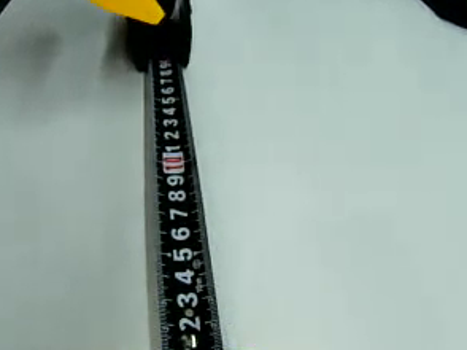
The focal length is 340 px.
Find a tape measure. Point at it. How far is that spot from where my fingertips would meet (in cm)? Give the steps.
Where the fingertips would meet: at (206, 342), depth ~ 12.5 cm
Tape measure: at (186, 301), depth ~ 12.6 cm
Forward = object depth - fingertip depth = 12.6 - 12.5 = 0.1 cm
Right of the fingertips ~ -0.8 cm
Down from the fingertips ~ -1.8 cm
Total distance = sqrt(forward**2 + right**2 + down**2) = sqrt(0.1**2 + (-0.8)**2 + (-1.8)**2) = 2.0 cm
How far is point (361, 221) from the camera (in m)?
0.167
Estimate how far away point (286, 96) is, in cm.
21.9
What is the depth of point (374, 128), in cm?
20.3
